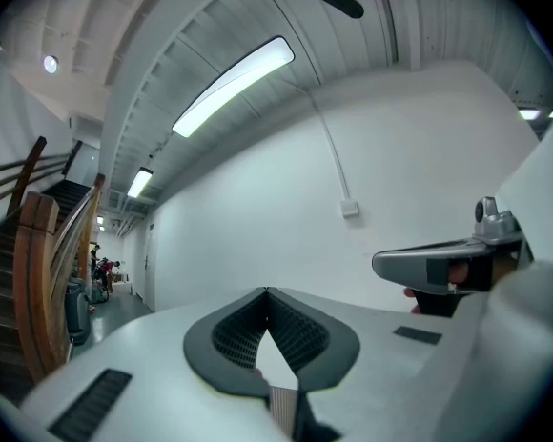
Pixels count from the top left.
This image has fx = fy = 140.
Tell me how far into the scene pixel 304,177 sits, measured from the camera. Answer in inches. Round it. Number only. 39
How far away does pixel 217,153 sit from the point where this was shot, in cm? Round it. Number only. 168
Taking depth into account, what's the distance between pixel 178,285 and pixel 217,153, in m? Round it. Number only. 1.81
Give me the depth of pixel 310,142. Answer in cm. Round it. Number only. 103
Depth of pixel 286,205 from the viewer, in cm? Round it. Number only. 103
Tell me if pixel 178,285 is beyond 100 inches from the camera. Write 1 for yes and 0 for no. 0
